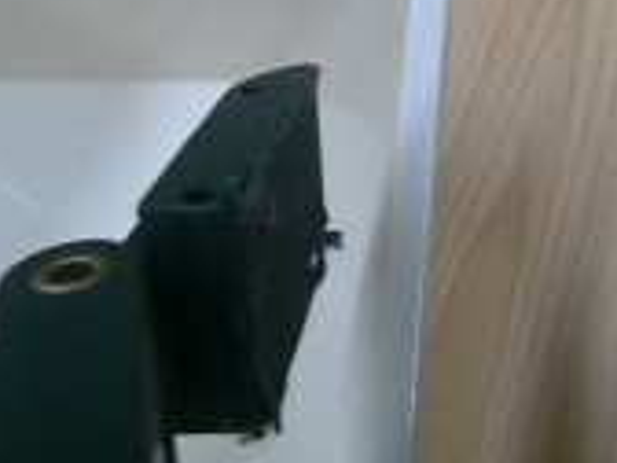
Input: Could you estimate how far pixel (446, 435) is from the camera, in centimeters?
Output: 15.8
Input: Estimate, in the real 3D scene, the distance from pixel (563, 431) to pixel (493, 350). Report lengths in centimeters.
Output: 2.1
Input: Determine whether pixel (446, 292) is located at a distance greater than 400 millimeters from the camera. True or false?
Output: false
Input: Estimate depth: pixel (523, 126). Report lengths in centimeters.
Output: 17.6
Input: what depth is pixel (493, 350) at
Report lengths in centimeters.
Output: 16.1
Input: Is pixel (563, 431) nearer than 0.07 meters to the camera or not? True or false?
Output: false
